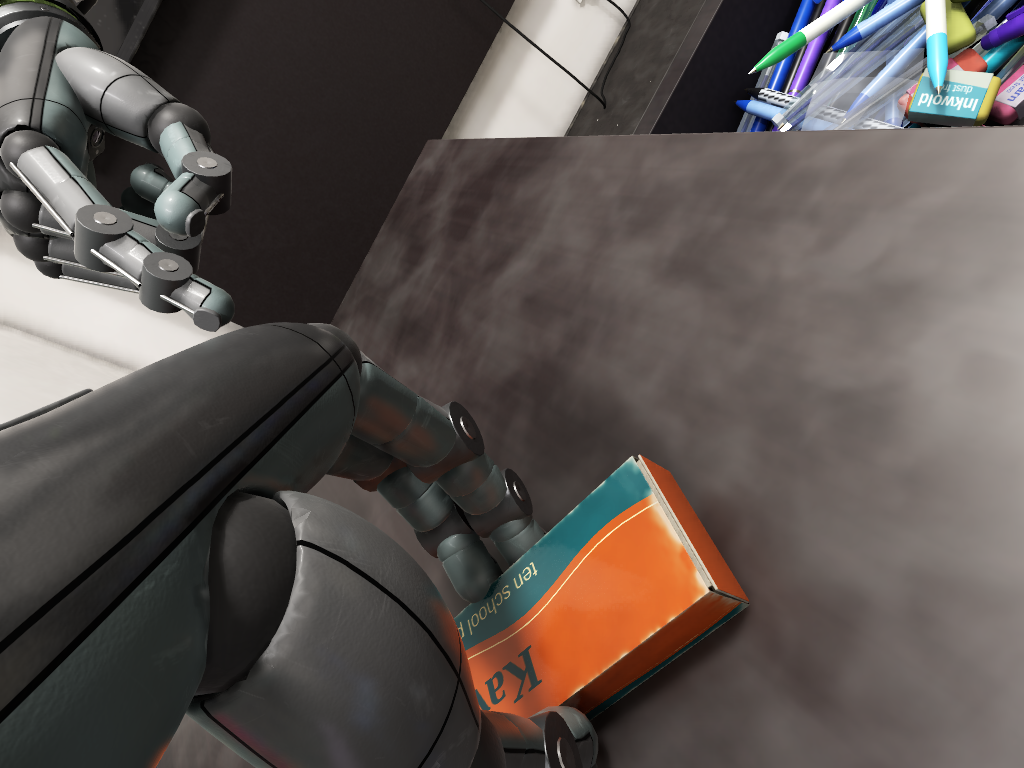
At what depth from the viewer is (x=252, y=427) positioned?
9.4 centimetres

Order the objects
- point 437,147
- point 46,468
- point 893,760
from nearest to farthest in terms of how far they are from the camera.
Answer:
1. point 46,468
2. point 893,760
3. point 437,147

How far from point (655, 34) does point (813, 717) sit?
1641 mm

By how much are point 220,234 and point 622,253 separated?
1185 mm

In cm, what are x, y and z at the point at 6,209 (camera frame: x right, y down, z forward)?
(-21.2, -7.3, 26.5)

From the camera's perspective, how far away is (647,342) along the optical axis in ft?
0.727

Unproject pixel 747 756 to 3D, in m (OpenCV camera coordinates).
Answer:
(0.055, 0.087, 0.148)

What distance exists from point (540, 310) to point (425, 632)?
7.75 inches

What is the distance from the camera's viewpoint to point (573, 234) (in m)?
0.279

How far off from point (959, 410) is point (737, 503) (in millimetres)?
57

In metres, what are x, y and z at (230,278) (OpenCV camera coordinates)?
(-0.564, -0.211, 1.269)

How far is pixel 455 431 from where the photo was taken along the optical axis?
181mm

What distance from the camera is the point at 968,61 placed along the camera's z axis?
0.905 ft

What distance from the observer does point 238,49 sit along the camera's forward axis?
3.800 feet

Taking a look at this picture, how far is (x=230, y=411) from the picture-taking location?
93 mm

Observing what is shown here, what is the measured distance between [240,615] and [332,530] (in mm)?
16

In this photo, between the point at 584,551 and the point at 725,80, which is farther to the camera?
the point at 725,80

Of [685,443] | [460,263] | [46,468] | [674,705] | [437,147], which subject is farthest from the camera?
[437,147]

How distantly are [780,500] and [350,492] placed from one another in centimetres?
23.9

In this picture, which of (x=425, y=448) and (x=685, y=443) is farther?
(x=685, y=443)

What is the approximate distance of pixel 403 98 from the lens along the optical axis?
133.0cm

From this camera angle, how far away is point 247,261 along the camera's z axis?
1.275m
